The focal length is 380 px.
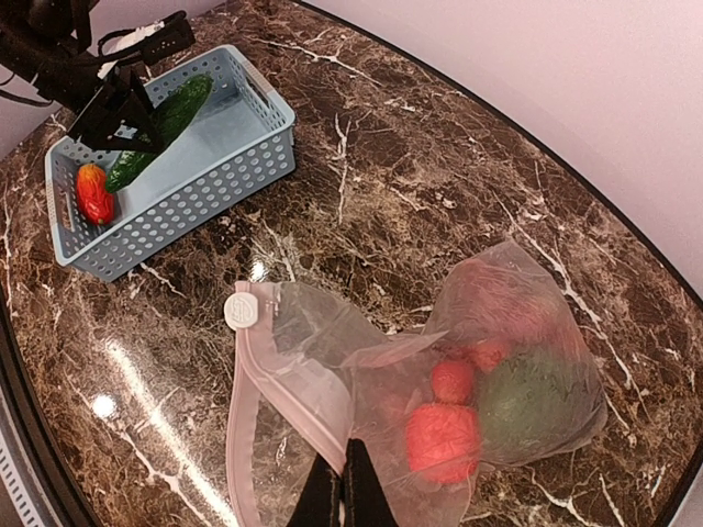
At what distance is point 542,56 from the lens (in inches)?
14.74

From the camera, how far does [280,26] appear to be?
1.901 feet

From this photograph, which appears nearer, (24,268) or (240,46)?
(24,268)

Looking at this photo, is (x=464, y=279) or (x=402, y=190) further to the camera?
(x=402, y=190)

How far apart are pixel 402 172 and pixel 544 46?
0.812 ft

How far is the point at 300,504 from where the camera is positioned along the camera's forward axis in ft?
0.213

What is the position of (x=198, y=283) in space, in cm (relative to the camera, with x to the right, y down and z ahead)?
(-15.4, 2.1, 38.7)

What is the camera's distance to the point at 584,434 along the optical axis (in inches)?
11.79

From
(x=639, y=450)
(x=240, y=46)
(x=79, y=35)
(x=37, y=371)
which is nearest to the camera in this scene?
(x=79, y=35)

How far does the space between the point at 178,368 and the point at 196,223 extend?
162 mm

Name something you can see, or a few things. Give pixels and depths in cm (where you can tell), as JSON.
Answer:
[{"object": "basket", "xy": [209, 176], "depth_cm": 35.3}, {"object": "pale pink zipper strip", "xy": [244, 439]}, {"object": "white slider", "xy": [241, 309], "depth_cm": 14.7}, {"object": "clear zip-top bag", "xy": [330, 362]}, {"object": "green avocado", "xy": [533, 404]}]

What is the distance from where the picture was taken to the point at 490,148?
444 millimetres

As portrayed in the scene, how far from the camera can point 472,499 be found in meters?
0.289

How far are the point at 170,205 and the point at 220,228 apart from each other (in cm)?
7.2

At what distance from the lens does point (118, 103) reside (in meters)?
0.283

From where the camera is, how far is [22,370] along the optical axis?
0.347 metres

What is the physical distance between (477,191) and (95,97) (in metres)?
0.412

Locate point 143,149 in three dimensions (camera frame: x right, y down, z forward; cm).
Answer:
(-20.1, -11.6, 33.5)
